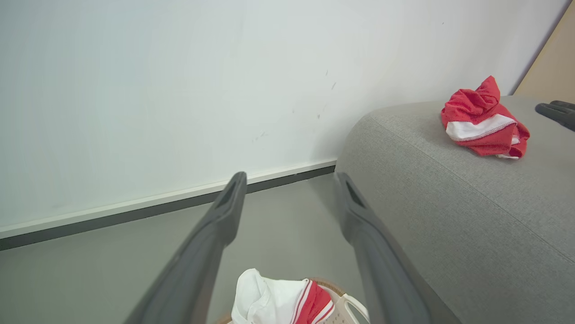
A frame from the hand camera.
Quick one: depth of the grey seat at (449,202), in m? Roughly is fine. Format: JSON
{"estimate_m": 0.40}
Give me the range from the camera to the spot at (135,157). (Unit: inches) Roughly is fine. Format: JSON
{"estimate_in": 20}
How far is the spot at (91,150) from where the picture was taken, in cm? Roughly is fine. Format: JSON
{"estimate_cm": 46}
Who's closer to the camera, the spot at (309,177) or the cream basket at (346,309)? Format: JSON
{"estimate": "cream basket at (346,309)"}
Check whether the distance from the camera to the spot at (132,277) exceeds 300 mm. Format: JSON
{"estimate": true}
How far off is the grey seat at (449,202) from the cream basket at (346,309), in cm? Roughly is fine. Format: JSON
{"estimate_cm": 27}
